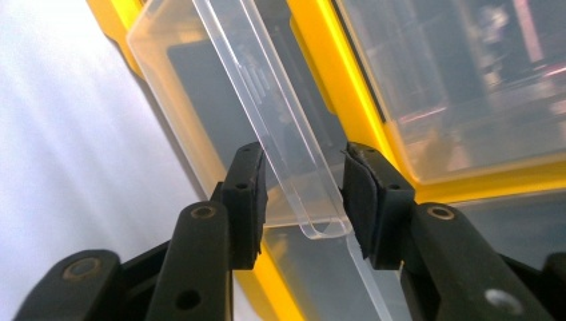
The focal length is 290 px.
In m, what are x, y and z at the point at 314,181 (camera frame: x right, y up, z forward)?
(0.011, -0.007, 0.099)

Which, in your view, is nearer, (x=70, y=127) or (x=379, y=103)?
(x=379, y=103)

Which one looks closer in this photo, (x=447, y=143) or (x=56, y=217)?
(x=447, y=143)

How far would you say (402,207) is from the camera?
75 mm

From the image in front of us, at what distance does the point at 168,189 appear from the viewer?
0.167 metres

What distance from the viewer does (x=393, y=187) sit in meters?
0.076

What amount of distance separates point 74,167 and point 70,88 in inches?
1.57

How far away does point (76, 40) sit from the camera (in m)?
0.150

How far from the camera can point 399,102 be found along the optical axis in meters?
0.099

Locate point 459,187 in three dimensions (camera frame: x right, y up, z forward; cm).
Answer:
(6.0, -0.9, 9.7)

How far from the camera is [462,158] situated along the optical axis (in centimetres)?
9.5

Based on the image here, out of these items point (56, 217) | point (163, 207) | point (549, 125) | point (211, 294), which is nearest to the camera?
point (211, 294)

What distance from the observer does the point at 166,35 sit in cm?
14.6

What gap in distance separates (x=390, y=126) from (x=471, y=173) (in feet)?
0.099

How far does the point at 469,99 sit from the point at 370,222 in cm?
5.0

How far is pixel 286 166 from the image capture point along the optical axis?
0.331 ft

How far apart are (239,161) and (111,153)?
9.4cm
